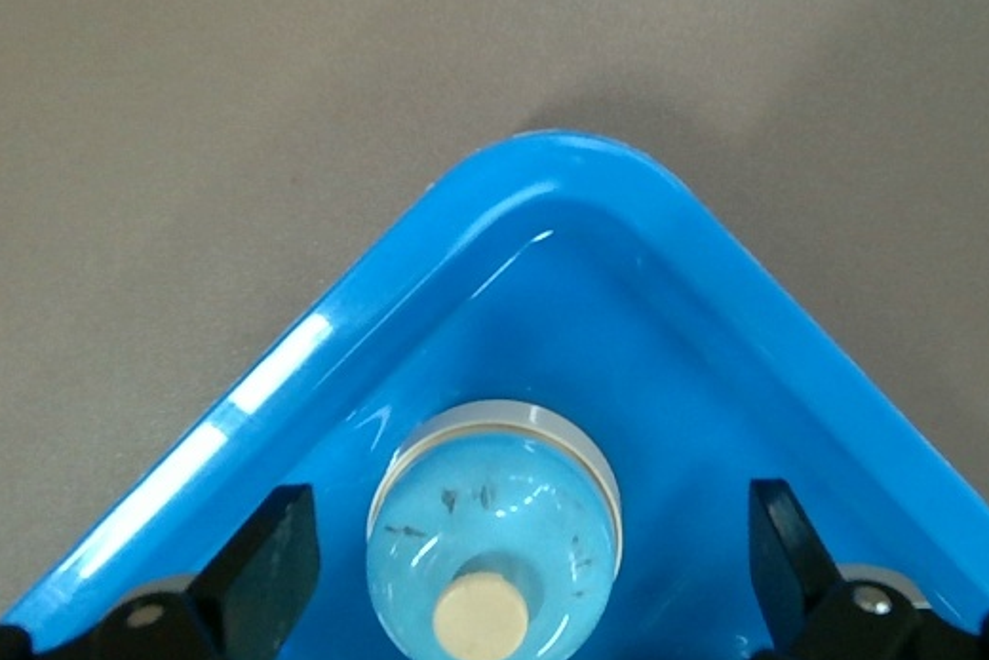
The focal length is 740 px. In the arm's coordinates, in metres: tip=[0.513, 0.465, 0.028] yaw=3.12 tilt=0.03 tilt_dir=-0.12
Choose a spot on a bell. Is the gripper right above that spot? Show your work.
Bell: at (493, 537)
Where the gripper would land: (531, 495)
Error right in the picture ≈ -0.007 m
Error up in the picture ≈ -0.005 m
Picture right, in the arm's axes = (cos(yaw), sin(yaw)) = (cos(3.12), sin(3.12)) = (-1.000, 0.022)
Picture up, in the arm's axes = (-sin(yaw), cos(yaw)) = (-0.022, -1.000)
Move = error right · picture right + error up · picture up = -0.007 · (-1.000, 0.022) + (-0.005) · (-0.022, -1.000) = (0.007, 0.005) m
Target = tip + move = (0.513, 0.465) + (0.007, 0.005) = (0.520, 0.470) m
Distance to move = √(0.007² + 0.005²) = 0.009 m
Lined up (within 0.02 m)? 0.009 < 0.02, so yes
